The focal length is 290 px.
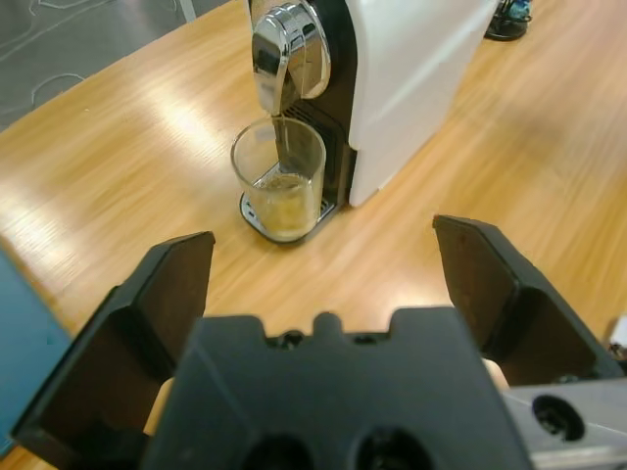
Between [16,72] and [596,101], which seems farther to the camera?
[16,72]

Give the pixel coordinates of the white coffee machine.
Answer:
(411,59)

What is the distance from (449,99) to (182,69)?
0.364 metres

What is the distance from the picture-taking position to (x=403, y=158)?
0.336m

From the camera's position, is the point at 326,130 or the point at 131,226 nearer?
the point at 326,130

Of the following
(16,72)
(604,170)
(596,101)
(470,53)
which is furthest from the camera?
(16,72)

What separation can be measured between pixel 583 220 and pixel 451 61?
9.54 inches

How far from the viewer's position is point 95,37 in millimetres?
1624

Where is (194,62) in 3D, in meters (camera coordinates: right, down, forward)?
(-0.182, -0.278, 0.419)

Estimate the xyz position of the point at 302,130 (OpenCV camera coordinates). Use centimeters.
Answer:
(-1.4, -9.9, 23.3)

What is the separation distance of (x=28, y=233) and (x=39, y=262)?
4.2 centimetres

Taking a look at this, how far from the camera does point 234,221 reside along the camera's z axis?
0.319m

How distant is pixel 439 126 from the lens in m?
0.367

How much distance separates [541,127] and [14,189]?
66.0 cm

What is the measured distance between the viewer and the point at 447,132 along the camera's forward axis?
37.8 cm

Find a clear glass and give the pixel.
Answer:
(281, 176)

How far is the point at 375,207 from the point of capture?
33.1cm

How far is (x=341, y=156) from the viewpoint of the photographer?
0.237 meters

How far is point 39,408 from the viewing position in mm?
51
